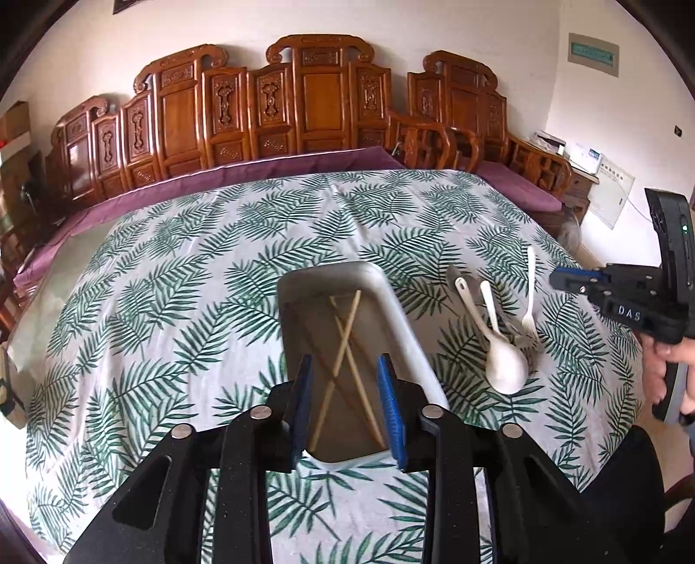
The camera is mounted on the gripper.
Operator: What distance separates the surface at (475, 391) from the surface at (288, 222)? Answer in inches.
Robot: 16.1 in
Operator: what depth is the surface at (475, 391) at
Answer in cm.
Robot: 25.8 cm
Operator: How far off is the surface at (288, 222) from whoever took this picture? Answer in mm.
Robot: 474 mm
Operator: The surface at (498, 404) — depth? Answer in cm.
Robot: 24.5 cm
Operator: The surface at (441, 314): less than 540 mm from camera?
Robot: Yes
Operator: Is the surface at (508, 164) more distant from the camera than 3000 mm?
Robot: No
